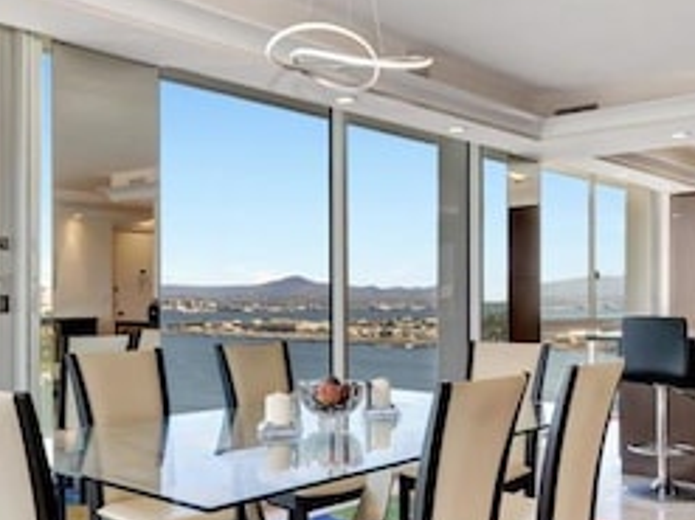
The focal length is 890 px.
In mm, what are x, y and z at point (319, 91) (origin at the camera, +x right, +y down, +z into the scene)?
(-160, -929, 5074)

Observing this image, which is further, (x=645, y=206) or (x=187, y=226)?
(x=645, y=206)

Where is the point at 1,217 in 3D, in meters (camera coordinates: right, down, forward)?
(-1.56, -0.18, 4.01)

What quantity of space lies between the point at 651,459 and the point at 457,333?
175 centimetres

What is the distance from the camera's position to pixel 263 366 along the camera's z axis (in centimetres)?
405

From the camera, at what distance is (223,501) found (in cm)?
204

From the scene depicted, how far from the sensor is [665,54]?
564 centimetres

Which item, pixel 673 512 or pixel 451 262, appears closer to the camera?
pixel 673 512

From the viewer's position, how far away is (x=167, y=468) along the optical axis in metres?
2.45

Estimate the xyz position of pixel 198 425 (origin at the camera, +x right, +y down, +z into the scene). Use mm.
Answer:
(-558, 625, 3285)

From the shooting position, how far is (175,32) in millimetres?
4096

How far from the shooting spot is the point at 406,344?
6637mm

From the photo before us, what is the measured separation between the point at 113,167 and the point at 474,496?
274cm

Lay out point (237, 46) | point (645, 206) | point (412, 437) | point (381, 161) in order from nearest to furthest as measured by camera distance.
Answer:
point (412, 437) < point (237, 46) < point (381, 161) < point (645, 206)

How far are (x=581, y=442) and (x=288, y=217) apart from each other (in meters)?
3.41

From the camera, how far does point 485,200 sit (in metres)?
7.12

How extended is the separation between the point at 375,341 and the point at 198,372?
59.9 inches

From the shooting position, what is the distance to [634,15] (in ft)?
16.0

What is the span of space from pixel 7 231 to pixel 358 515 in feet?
6.70

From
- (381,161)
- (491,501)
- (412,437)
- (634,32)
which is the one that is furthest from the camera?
(381,161)

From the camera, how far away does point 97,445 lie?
9.29 ft

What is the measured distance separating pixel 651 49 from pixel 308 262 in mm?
2482

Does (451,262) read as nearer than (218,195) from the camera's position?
No
